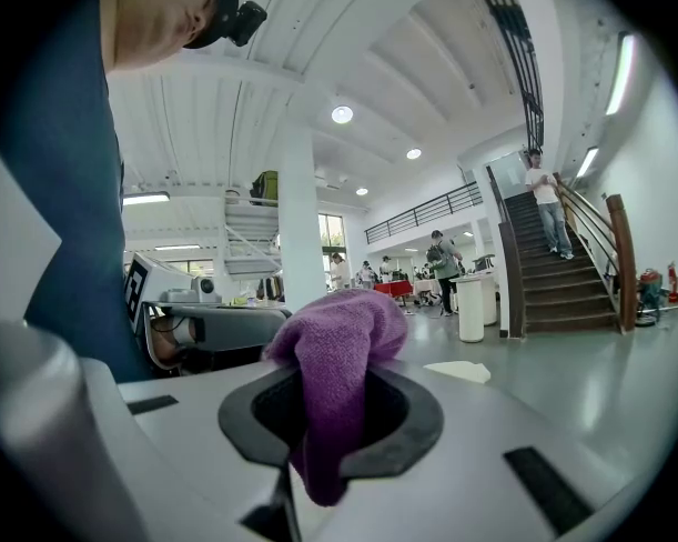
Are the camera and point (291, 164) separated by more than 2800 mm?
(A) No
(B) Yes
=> (A) No
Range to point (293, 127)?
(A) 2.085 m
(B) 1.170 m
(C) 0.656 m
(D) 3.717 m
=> (B) 1.170 m
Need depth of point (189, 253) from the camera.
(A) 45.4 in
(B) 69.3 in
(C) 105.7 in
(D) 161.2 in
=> (D) 161.2 in
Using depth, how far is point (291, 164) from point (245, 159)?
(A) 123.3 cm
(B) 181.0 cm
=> (A) 123.3 cm
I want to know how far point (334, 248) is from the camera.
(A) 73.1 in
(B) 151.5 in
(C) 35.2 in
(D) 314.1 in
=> (D) 314.1 in
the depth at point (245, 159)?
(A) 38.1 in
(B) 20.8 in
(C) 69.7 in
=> (C) 69.7 in
